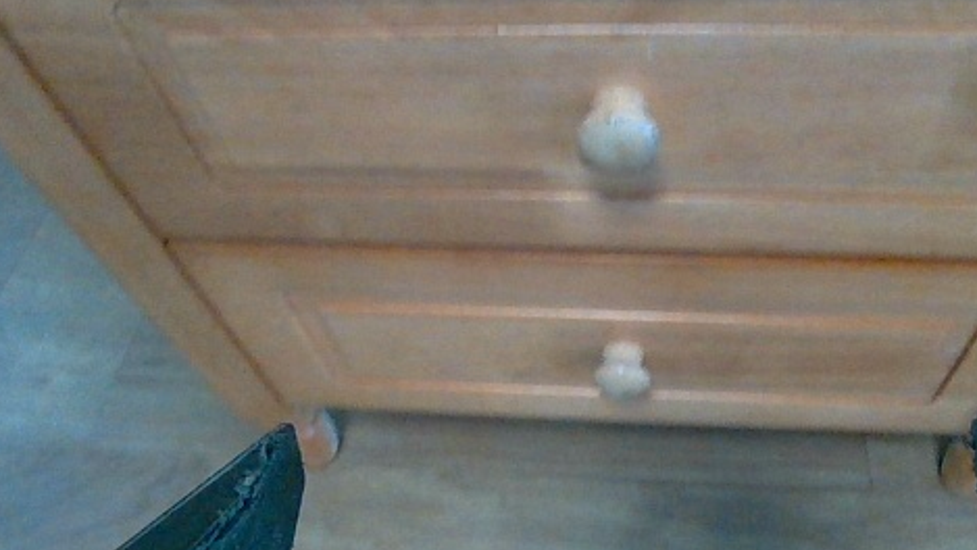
[request] Relative to my fingertips, how far to the side is the drawer located at (411, 84)? Tell me briefly.
[reply] Looks like 2.1 in left.
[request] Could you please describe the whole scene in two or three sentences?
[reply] The photo looks down at the front of a light wooden piece of furniture with two closed drawers, each with a pale round knob. It stands on short rounded feet on a wood-look floor. A dark, pointed gripper finger reaches in from the bottom left.
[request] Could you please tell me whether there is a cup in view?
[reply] No, there isn't.
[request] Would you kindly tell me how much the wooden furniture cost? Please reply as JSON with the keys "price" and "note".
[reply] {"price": null, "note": "I'm sorry, the price can't be told from the photo."}
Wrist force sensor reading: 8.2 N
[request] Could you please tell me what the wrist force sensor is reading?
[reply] The wrist force sensor is reading 8.2 N.
[request] Given the gripper's current pointing direction, how far ahead of the fingertips is the drawer located at (411, 84)? Tell me briefly.
[reply] 6.5 in along the approach axis.
